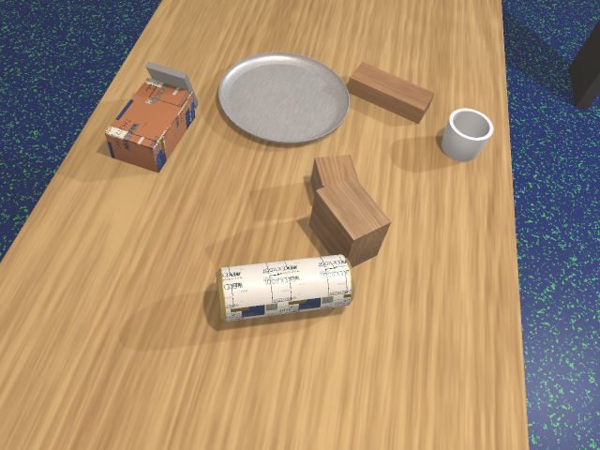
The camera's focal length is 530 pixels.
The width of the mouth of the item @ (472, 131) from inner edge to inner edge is 4.8 centimeters.
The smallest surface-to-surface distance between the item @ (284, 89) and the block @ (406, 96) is 0.5 centimeters.
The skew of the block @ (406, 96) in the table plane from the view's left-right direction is 29°.
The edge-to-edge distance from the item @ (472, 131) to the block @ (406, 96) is 3.7 centimeters.
